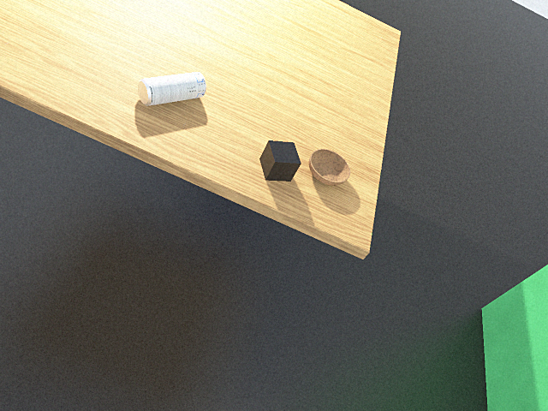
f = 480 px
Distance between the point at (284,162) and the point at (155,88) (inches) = 11
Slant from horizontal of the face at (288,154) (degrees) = 0
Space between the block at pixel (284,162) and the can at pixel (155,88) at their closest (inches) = 7
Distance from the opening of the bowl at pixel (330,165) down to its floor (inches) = 1
